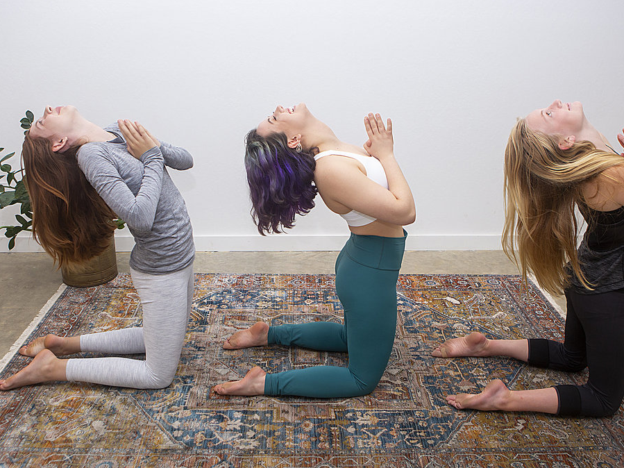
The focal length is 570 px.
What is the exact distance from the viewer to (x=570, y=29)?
3.23 m

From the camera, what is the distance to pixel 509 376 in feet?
7.53

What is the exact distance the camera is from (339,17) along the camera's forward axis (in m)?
3.19

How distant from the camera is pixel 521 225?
203cm

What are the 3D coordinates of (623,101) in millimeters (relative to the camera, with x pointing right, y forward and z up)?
(1835, 3365, 782)

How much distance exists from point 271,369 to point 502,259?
1.80 meters

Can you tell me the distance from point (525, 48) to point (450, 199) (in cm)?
97

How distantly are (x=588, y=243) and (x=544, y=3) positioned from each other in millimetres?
1829

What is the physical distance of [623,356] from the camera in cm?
191

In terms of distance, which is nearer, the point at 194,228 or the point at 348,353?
the point at 348,353

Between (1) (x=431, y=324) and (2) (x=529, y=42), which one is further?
(2) (x=529, y=42)

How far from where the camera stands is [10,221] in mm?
3506

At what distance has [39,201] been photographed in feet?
6.41

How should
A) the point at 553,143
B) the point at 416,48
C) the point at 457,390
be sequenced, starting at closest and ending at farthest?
the point at 553,143, the point at 457,390, the point at 416,48

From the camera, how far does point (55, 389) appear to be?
2.18 m

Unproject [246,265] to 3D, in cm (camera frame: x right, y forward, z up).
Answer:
(-39, 339, -19)

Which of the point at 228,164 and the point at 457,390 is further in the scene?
the point at 228,164

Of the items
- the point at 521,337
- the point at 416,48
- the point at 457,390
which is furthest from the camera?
the point at 416,48

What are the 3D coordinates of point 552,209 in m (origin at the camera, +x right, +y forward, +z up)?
(0.81, 1.94, 0.08)

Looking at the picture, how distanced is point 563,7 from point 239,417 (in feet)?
9.14

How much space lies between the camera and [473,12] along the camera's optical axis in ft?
10.5

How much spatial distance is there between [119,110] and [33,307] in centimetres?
120

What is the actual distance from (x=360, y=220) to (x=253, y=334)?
821mm
